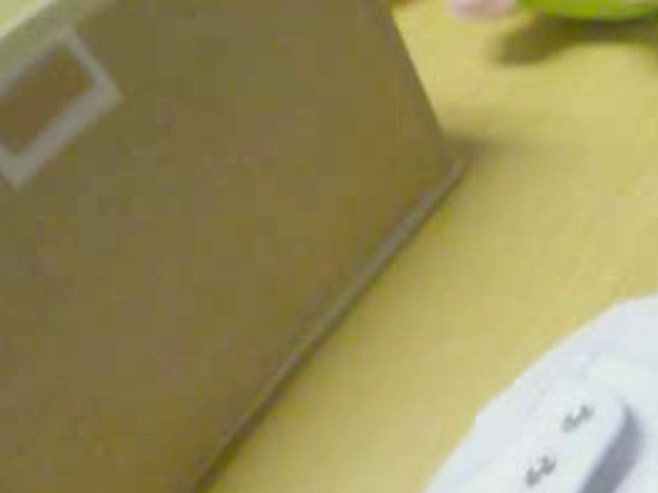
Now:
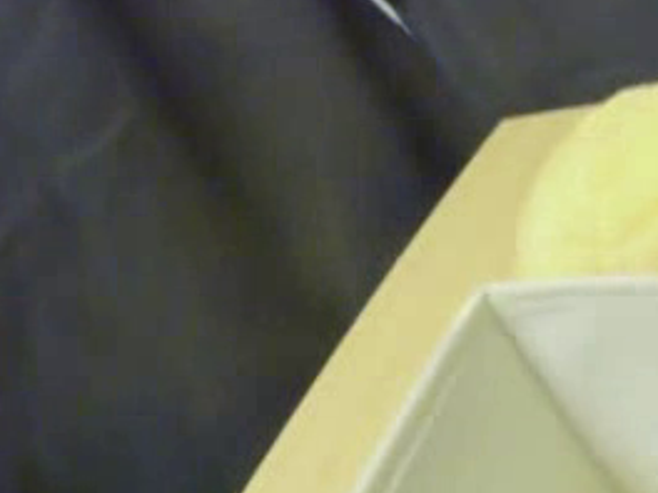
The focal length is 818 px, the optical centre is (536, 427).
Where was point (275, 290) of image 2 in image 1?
hidden
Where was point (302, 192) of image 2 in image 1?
out of view
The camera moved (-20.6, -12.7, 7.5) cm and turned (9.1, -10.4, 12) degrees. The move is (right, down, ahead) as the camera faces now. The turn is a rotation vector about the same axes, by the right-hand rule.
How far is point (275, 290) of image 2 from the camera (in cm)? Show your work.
In image 1: hidden, so can't triangulate
Estimated depth ≈ 77.0 cm
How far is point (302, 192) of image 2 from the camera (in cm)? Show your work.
In image 1: out of view, so can't triangulate
Estimated depth ≈ 76.8 cm
